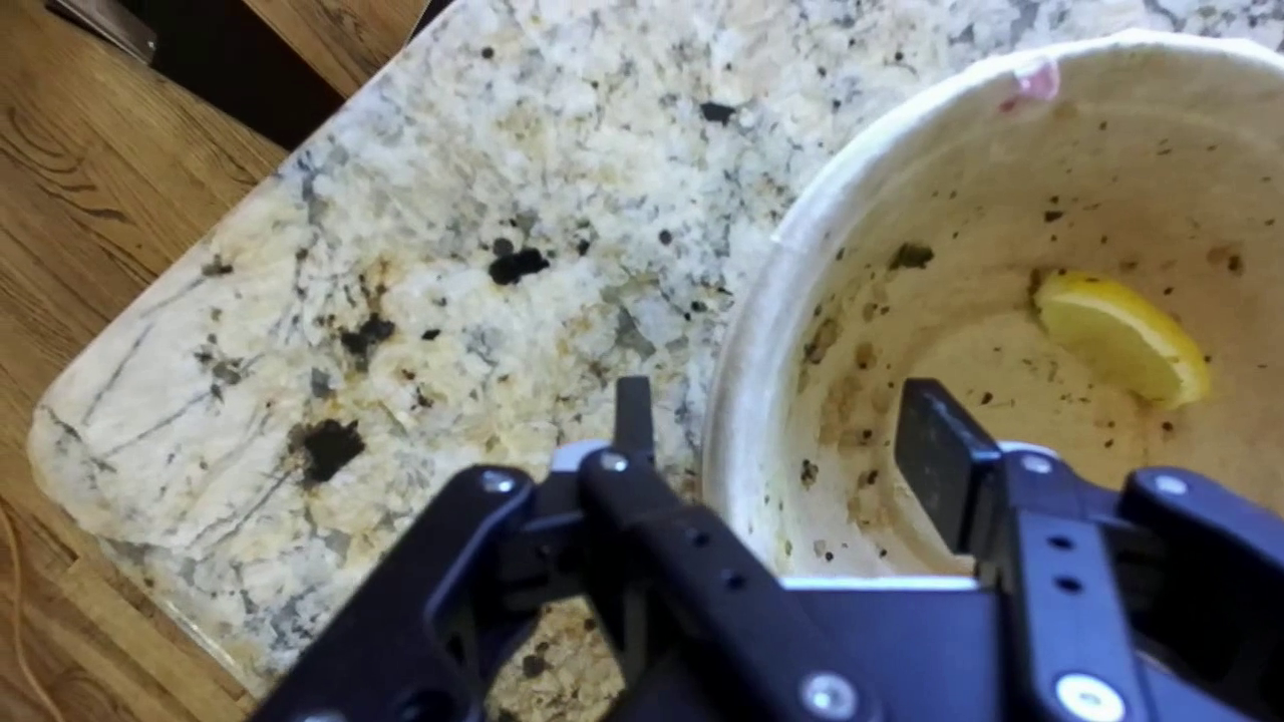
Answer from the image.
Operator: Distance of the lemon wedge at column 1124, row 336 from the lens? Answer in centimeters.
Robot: about 21.1 centimeters
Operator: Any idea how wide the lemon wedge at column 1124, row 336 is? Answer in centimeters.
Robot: about 2.7 centimeters
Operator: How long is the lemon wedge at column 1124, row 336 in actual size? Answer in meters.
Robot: about 0.056 meters
